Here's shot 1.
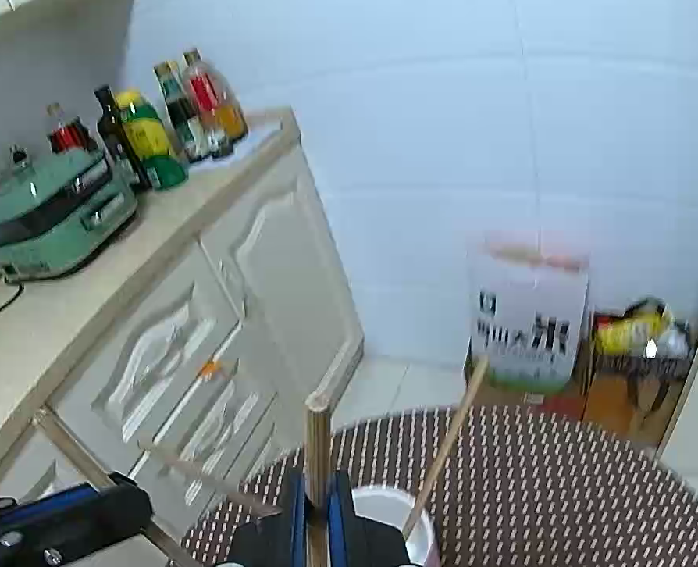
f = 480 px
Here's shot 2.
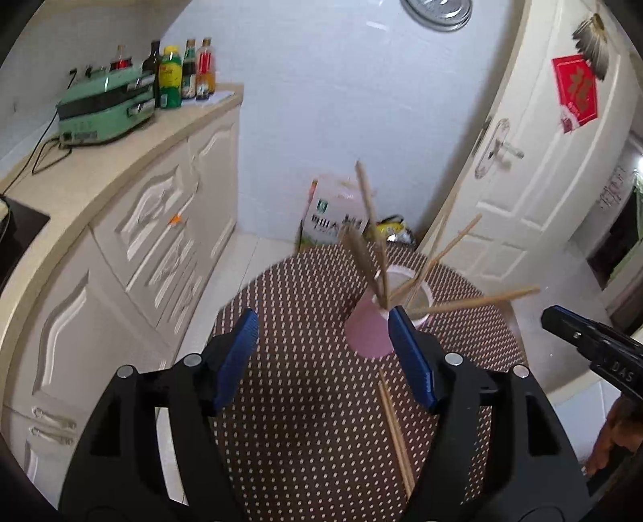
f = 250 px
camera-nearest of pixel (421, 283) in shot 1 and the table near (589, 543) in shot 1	The table near (589, 543) in shot 1.
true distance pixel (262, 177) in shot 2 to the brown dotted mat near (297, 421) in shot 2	106.0 centimetres.
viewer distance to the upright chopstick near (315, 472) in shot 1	10.6 centimetres.
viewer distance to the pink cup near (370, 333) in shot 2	27.4 centimetres.
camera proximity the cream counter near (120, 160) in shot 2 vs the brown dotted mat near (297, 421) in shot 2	The brown dotted mat.
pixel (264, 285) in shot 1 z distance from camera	101.2 centimetres.
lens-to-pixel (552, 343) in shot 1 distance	95.9 centimetres.
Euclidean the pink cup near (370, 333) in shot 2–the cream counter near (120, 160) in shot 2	58.4 centimetres.
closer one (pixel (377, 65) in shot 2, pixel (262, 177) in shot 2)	Pixel (377, 65) in shot 2.
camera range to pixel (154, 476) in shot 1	74.4 centimetres.
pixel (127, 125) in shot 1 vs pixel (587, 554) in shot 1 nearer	Pixel (587, 554) in shot 1.
